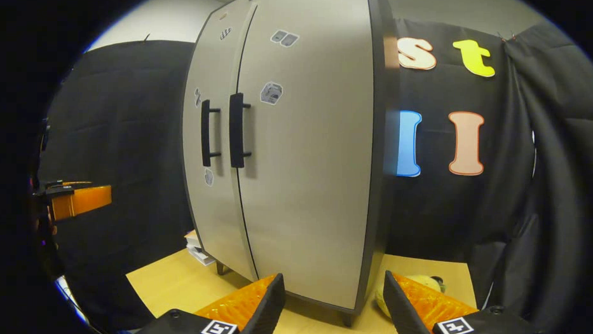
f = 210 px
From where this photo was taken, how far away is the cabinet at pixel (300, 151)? Looks like 31.0 centimetres.
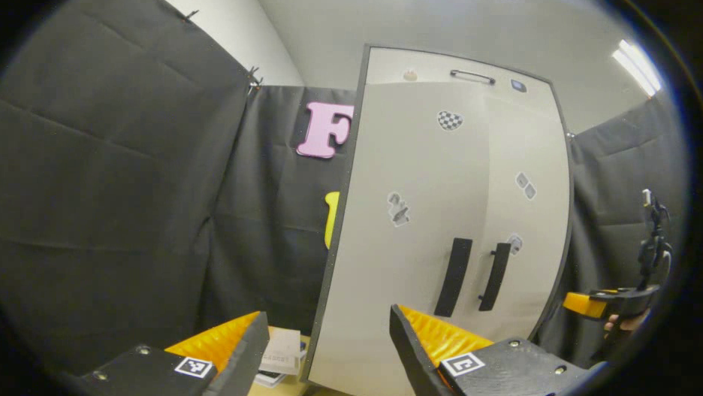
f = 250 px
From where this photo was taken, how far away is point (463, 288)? Looks like 37.9 centimetres.
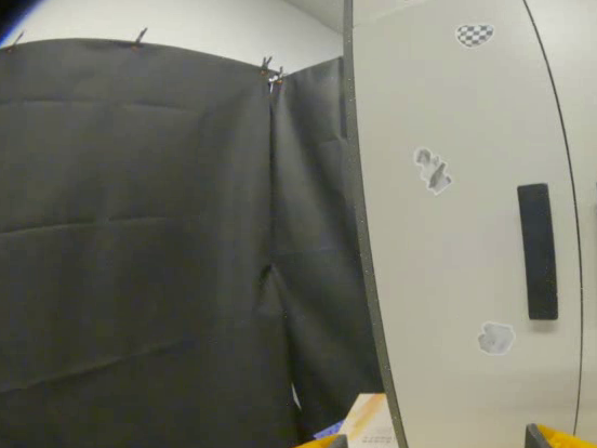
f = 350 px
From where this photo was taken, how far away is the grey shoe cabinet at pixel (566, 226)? Looks like 25.9 centimetres.
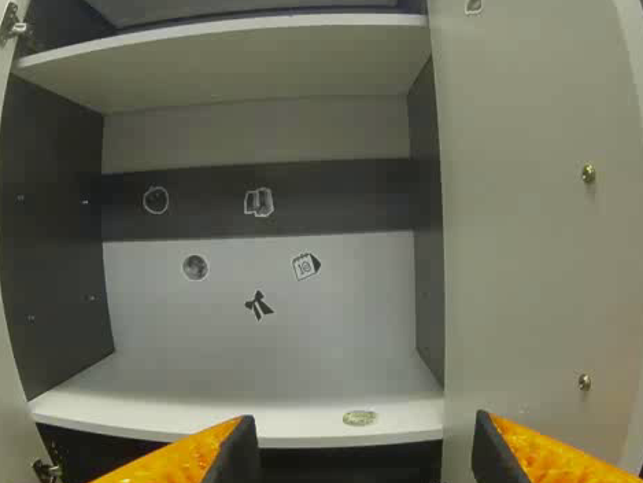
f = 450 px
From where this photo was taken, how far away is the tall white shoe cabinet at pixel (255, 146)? Looks like 65.5 centimetres.
